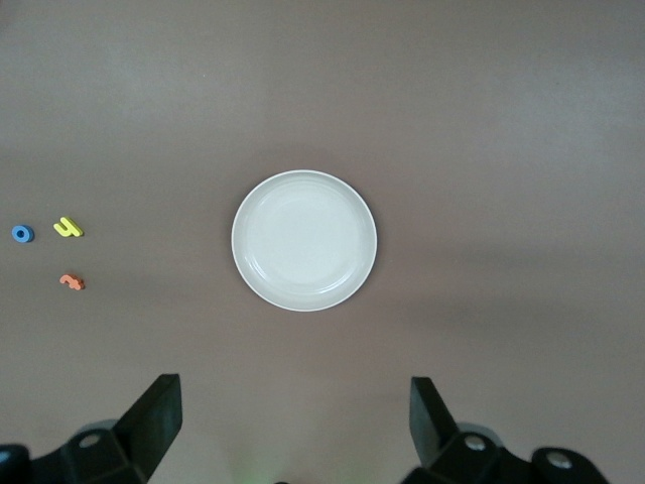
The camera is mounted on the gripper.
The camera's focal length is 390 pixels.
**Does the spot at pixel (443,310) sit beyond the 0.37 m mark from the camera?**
yes

